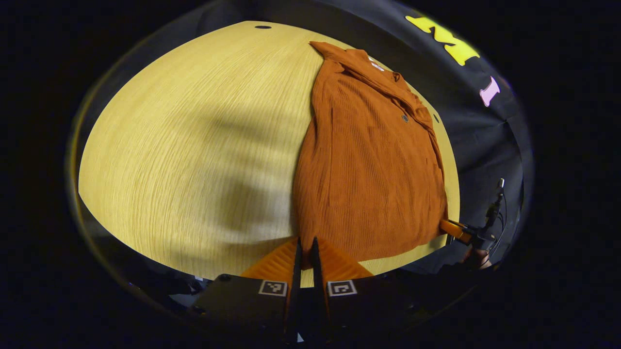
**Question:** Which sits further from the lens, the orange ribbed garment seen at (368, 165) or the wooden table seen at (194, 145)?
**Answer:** orange ribbed garment

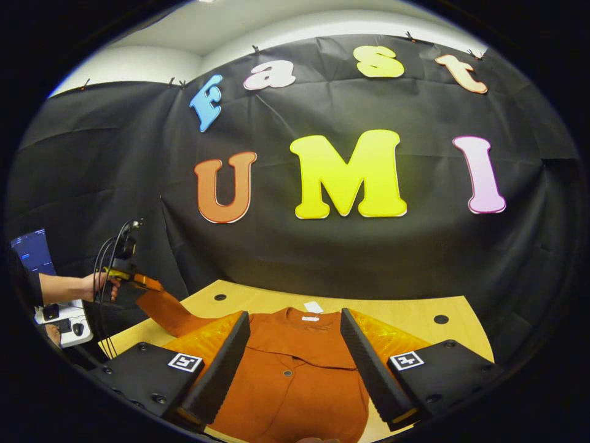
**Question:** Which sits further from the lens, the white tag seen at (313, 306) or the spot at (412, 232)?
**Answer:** white tag seen at (313, 306)

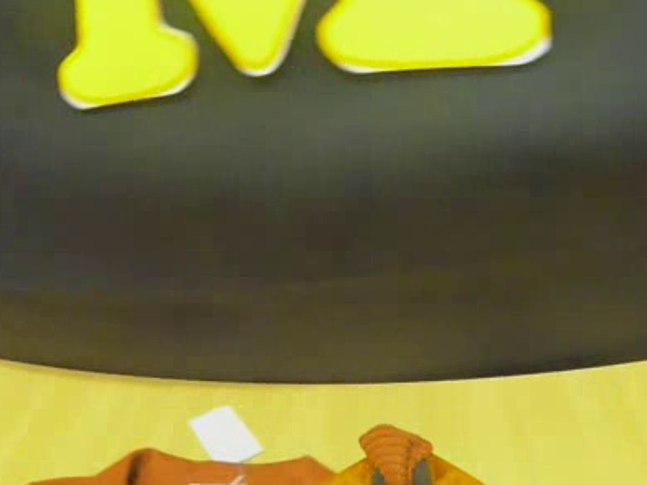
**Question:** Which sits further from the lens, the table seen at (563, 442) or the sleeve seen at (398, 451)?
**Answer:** table

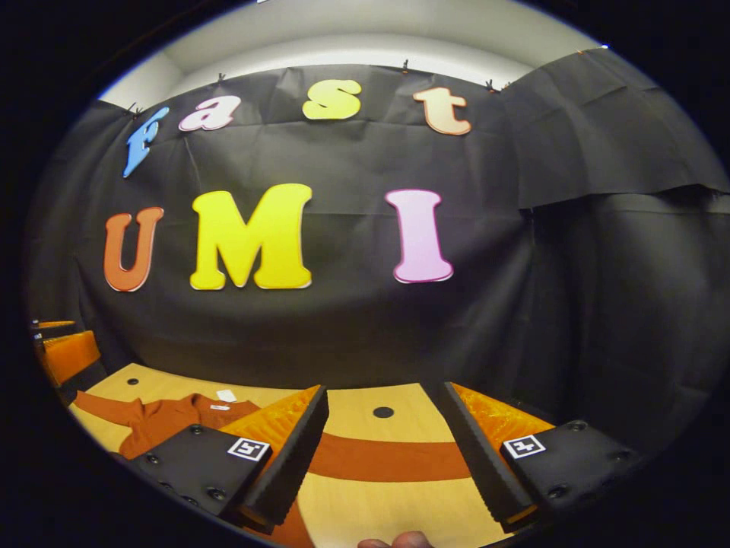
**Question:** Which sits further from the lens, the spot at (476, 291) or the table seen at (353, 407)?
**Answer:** spot at (476, 291)

